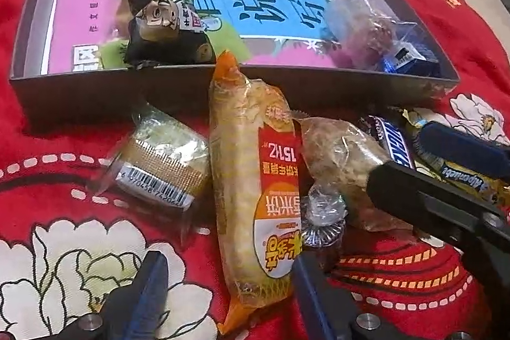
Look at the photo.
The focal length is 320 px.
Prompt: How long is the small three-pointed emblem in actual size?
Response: I can't find the small three-pointed emblem in this picture.

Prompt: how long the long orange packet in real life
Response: From one end to the other, the long orange packet is roughly 86 mm.

